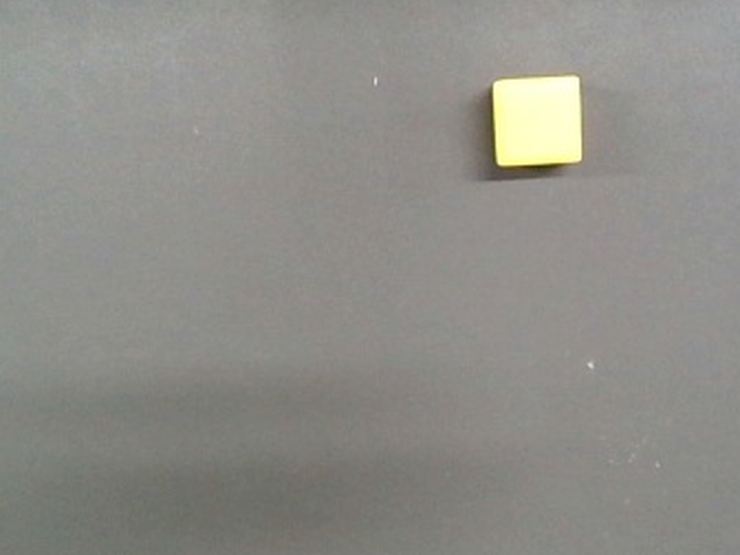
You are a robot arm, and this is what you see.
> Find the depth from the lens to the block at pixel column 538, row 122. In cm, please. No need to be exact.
About 50 centimetres.
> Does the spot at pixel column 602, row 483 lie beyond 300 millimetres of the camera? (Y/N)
Y.
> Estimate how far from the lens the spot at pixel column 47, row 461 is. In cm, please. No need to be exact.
About 62 centimetres.
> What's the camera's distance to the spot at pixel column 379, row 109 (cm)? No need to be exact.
About 55 centimetres.
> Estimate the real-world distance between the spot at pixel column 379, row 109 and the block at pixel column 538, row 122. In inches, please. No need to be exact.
About 4 inches.
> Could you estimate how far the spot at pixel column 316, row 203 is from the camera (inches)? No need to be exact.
About 22 inches.
